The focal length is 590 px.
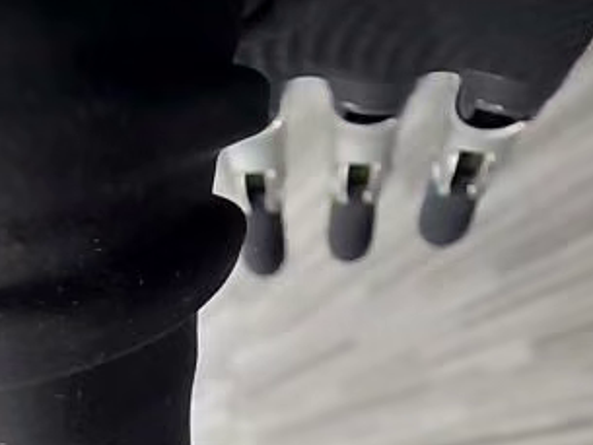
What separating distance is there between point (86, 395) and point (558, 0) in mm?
70

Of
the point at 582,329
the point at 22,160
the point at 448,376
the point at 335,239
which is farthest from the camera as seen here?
the point at 448,376

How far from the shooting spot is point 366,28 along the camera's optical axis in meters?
0.075

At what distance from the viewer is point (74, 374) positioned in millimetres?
54

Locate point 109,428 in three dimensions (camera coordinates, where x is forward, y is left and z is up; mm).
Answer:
(58, 19, -21)

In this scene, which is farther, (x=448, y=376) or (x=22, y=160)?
(x=448, y=376)

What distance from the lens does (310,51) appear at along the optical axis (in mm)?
78

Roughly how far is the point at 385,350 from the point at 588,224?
16.13 inches

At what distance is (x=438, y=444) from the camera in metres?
0.856

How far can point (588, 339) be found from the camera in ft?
2.060

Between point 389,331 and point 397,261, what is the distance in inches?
4.77

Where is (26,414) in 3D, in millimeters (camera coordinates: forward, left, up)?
(53, 26, -18)

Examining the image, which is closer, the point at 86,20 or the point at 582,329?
the point at 86,20

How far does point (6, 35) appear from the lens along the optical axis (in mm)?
45

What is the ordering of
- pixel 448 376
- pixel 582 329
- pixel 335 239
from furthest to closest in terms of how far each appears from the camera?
pixel 448 376
pixel 582 329
pixel 335 239

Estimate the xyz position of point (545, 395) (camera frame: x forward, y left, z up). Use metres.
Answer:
(0.684, -0.308, -0.211)

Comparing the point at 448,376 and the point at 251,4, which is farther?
the point at 448,376

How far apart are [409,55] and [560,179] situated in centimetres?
61.5

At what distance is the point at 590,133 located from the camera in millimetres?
599

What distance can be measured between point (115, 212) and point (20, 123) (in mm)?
10

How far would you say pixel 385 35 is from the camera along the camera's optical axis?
76 mm

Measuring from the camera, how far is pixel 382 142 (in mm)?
132

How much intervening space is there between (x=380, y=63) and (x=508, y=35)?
0.053ft
